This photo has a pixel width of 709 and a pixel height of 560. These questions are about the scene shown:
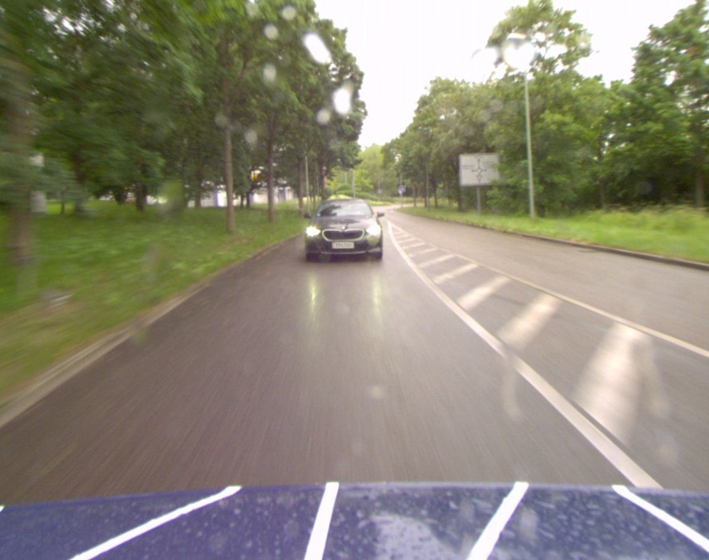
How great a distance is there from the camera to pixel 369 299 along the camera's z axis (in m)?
8.89

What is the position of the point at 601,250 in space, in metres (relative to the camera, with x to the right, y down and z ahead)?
(6.46, -0.83, 15.01)

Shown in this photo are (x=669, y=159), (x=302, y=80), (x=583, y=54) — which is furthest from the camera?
(x=669, y=159)

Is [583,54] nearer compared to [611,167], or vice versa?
[583,54]

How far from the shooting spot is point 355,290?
32.0ft

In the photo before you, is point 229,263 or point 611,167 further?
point 611,167

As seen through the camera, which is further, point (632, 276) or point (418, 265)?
point (418, 265)

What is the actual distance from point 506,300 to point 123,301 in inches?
215

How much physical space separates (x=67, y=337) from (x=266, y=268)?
7524mm

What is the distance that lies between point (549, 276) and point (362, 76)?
694 inches

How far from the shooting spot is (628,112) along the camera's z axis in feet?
98.6

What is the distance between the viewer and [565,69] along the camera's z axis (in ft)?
90.0

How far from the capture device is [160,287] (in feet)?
29.6

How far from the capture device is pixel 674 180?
111ft

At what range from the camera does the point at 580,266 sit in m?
12.0

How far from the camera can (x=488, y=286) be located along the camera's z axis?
9.63 metres

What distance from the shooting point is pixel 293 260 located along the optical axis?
14654 millimetres

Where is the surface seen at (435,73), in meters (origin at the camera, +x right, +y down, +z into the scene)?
(7.56, -19.33, 50.71)

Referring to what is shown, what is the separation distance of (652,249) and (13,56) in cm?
1290

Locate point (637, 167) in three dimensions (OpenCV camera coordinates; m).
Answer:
(18.62, -7.47, 36.96)

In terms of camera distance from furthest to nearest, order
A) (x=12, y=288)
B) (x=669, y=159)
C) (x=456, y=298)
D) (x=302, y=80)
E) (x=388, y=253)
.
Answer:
1. (x=669, y=159)
2. (x=302, y=80)
3. (x=388, y=253)
4. (x=456, y=298)
5. (x=12, y=288)

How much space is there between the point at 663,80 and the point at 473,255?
20.2m

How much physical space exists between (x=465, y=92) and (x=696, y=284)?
3391 centimetres
